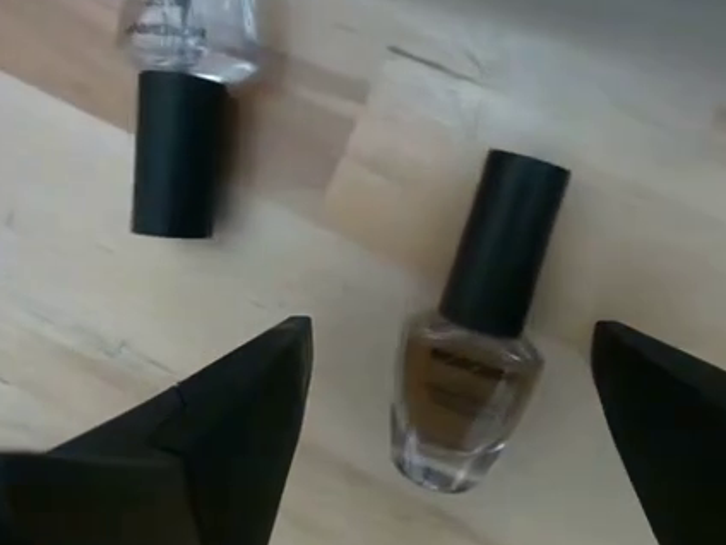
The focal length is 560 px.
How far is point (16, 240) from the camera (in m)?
0.127
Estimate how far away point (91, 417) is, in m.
0.128
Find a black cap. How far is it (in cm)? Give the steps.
Location: (521, 192)
Edge pixels: (477, 329), (532, 158)
Size in the image = √((532 - 477)² + (329 - 158)²) = 180 px
Real size ≈ 3.1 cm
Distance = focal length × real size / size in the image = 560 × 3.1 / 180 = 9.6 cm
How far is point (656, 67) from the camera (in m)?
0.104
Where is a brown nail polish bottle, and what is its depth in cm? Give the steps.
Location: (466, 359)
Edge pixels: (413, 481), (557, 166)
Size in the image = √((557 - 413)² + (481 - 166)²) = 346 px
Real size ≈ 6.5 cm
Distance = focal length × real size / size in the image = 560 × 6.5 / 346 = 10.5 cm
